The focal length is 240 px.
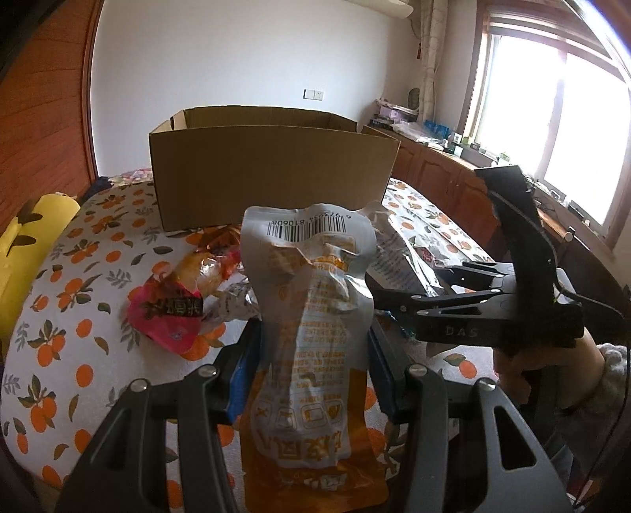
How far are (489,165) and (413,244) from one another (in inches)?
64.17

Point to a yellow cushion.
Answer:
(25, 249)

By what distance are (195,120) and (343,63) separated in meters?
1.937

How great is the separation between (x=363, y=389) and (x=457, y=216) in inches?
60.98

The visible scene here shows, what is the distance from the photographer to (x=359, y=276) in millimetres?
117

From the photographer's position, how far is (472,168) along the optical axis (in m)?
1.188

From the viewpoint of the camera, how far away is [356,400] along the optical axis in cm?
8.9

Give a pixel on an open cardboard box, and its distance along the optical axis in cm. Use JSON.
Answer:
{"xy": [271, 174], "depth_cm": 25.5}

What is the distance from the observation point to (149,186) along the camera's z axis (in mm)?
340

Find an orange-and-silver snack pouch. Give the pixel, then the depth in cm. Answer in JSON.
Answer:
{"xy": [311, 316], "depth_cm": 9.4}

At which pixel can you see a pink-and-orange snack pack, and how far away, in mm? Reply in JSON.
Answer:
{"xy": [173, 308], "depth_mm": 161}

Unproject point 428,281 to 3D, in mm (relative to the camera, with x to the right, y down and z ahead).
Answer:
(102, 18, 197)

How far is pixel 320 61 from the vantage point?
1499 mm

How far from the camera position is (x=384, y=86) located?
70.18 inches

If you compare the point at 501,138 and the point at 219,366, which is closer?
the point at 219,366

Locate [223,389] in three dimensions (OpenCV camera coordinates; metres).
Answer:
(-0.030, 0.043, 0.069)

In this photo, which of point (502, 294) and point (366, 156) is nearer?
point (502, 294)

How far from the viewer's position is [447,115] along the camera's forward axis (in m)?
1.529

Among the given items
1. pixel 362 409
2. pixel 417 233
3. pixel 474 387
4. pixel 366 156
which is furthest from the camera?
pixel 417 233

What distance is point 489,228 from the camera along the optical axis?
110.7 cm

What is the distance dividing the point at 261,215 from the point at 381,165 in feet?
0.767
